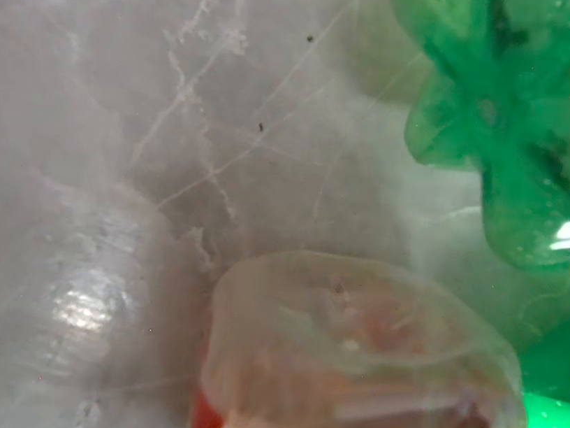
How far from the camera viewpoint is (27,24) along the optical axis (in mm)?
105

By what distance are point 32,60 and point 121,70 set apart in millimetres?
18

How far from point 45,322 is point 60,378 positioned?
0.045ft

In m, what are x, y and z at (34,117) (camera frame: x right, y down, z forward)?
(-0.054, -0.020, 0.108)

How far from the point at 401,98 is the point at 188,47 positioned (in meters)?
0.051

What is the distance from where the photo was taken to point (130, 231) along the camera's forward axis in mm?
114

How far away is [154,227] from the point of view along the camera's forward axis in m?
0.115

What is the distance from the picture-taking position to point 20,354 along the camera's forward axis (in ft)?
0.385

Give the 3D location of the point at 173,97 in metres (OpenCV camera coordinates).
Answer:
(-0.025, -0.025, 0.110)

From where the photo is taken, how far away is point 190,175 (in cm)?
11.3

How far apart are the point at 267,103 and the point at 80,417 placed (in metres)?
0.085

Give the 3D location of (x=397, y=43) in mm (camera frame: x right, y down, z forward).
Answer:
(27, -39, 111)

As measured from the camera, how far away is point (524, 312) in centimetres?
12.6

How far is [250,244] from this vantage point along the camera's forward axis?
117 mm

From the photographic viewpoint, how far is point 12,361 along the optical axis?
0.386ft

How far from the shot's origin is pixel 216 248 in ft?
0.382

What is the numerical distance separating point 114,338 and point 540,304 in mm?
113

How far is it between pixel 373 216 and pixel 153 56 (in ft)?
0.204
